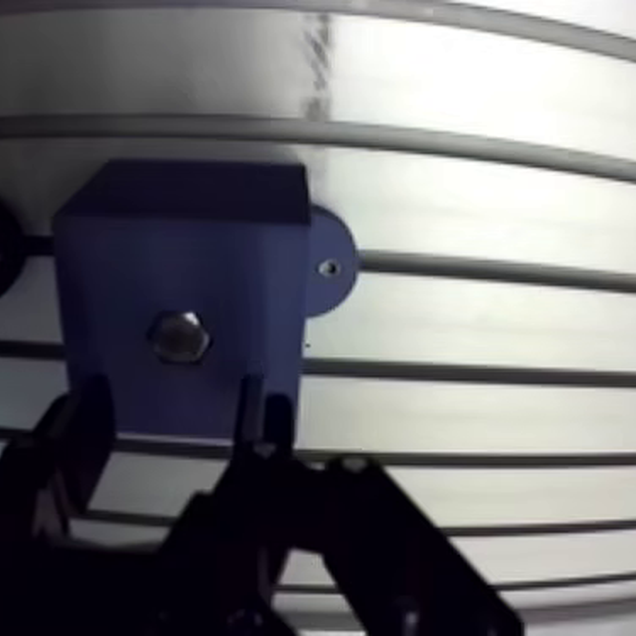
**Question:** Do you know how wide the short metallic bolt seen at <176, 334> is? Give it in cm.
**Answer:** approx. 1.8 cm

